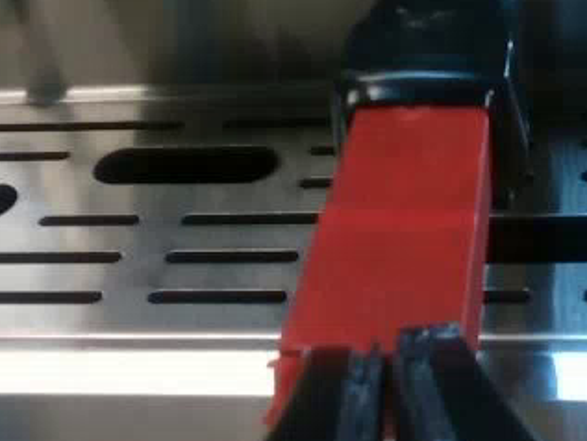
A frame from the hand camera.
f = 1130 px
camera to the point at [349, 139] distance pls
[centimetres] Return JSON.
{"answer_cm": 15.1}
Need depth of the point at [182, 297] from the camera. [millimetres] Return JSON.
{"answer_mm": 296}
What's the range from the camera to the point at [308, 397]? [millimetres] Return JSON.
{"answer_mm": 95}
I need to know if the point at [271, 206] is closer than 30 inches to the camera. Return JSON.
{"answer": true}
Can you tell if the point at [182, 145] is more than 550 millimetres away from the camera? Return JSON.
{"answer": false}
